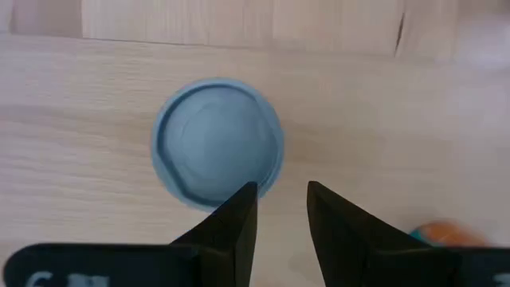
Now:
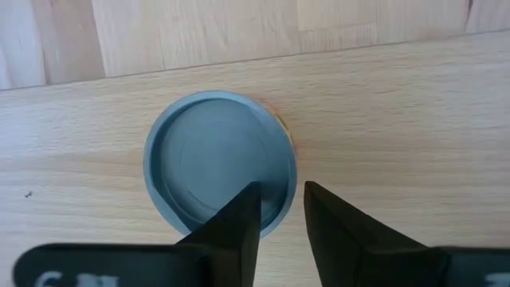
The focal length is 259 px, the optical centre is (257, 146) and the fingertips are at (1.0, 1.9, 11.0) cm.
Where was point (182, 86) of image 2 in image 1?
[169, 59]
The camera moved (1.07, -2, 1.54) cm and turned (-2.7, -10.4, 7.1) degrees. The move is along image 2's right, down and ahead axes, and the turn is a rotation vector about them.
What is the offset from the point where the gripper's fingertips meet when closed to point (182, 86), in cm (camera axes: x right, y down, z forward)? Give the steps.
Same point in image 1: (169, 59)
Lens distortion: small
Without the rotation = (169, 59) rotated by (2.7, 10.4, -7.1) degrees = (208, 58)
Parallax in y = 58 - 86 = -28 px
Pixels from centre = 58 - 146 = -88 px
Depth = (focal length × move down - pixels from centre × move ahead) / parallax = (259 × (-2) - (-88) × 1.54) / (-28) = (-518 - (-135.52)) / (-28) = -382.48 / (-28) = 13.7 cm
Right of the camera = (x - centre x) × depth / focal length = (182 - 257) × 13.7 / 259 = -4.0 cm
Down from the camera = (y - centre y) × depth / focal length = (86 - 146) × 13.7 / 259 = -3.2 cm
From the fingertips = (right, down, depth) - fingertips = (-4.0, -3.2, 13.7) - (1.0, 1.9, 11.0) = (-5.0, -5.1, 2.7) cm
If I closed now, would that point be between the fingertips? no
